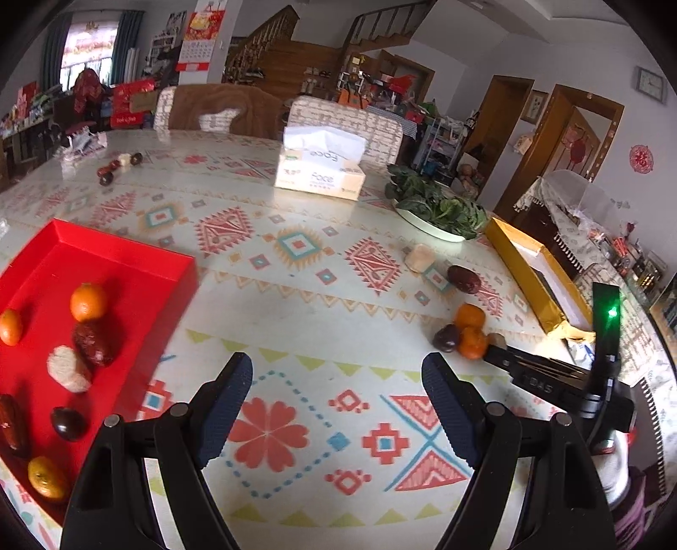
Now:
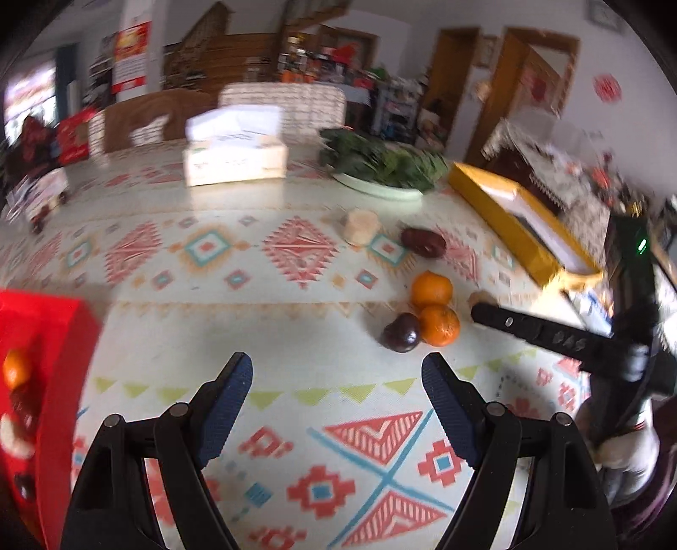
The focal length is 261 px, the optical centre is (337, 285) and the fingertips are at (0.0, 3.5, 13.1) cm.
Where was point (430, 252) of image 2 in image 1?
[468, 288]
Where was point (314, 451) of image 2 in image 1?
[383, 412]
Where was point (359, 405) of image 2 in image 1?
[415, 384]
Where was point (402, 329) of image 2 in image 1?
[445, 338]
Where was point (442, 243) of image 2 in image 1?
[478, 282]
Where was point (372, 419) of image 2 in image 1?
[423, 396]
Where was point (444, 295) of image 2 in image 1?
[478, 321]
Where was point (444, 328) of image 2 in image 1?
[475, 344]
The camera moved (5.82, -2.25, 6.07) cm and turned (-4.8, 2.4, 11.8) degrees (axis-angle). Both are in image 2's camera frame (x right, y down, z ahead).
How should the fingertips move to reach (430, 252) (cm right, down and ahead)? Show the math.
Same point in image 1: (468, 288)
Lens distortion: too large to triangulate
Depth ≈ 25.7 cm
Right of the camera ≈ 9.6 cm
Down from the camera ≈ -3.4 cm
Offset = (right, down, depth) − fingertips = (9.6, -3.4, 25.7) − (0.0, 3.5, 13.1) = (9.6, -6.9, 12.6) cm
Between the fingers? no
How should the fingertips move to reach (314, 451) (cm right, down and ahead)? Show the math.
Same point in image 1: (383, 412)
Lens distortion: too large to triangulate
Depth ≈ 12.8 cm
Right of the camera ≈ -1.3 cm
Down from the camera ≈ 9.6 cm
Offset = (right, down, depth) − fingertips = (-1.3, 9.6, 12.8) − (0.0, 3.5, 13.1) = (-1.3, 6.1, -0.3) cm
Between the fingers? no
